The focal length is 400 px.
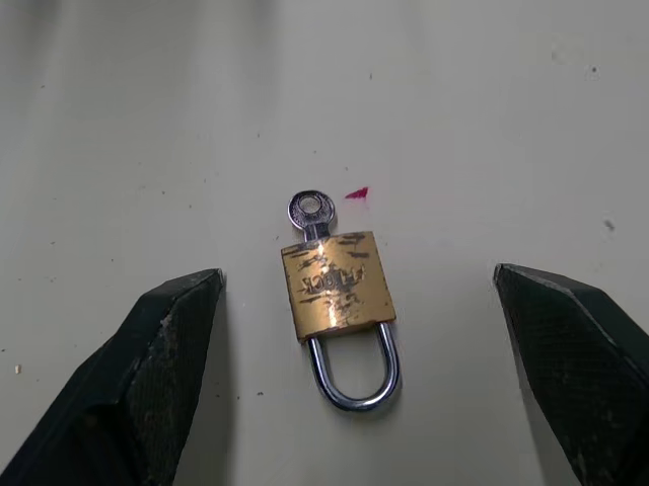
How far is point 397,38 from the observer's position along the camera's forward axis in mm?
139

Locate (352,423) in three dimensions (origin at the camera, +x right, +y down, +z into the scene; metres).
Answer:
(0.007, 0.041, 0.090)

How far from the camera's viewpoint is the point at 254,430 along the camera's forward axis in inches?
3.54

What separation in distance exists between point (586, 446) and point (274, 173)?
0.311 ft

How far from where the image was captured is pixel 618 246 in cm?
10.8

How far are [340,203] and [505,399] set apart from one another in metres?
0.064

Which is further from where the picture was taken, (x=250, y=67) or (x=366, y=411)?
(x=250, y=67)

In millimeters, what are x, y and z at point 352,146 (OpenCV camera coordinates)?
(10, -29, 121)

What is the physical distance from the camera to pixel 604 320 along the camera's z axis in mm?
65

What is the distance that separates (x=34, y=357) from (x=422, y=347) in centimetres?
9.4

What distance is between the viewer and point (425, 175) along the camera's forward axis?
0.117m

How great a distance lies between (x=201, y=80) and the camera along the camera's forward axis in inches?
5.20

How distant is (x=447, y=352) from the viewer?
9.6cm

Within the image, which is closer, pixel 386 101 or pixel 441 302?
pixel 441 302

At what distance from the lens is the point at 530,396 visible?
0.092 m

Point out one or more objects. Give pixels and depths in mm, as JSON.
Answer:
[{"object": "key", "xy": [308, 212], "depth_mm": 109}]

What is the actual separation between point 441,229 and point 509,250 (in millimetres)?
19
